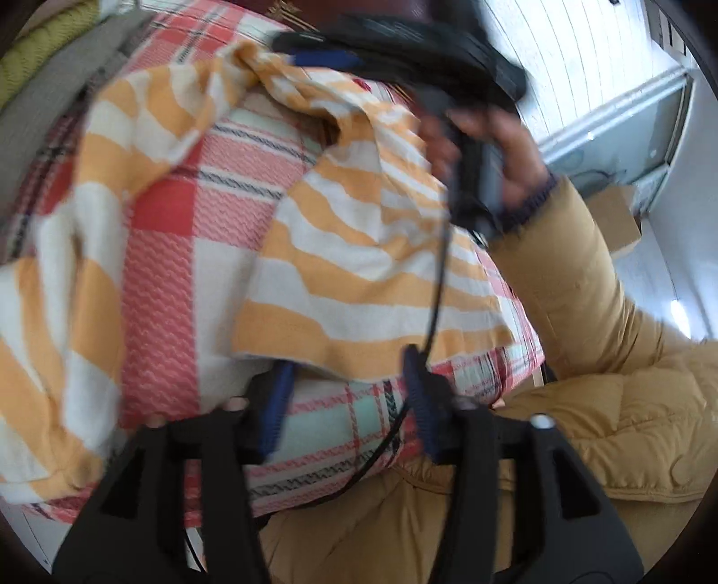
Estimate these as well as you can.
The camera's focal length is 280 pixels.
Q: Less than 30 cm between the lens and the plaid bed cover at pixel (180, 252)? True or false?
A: true
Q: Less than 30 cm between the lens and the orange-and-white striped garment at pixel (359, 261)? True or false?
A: true
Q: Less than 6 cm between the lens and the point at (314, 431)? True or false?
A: false
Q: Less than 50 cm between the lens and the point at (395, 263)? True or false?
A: true
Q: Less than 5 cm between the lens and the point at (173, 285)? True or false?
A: false
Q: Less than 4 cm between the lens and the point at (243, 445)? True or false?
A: false
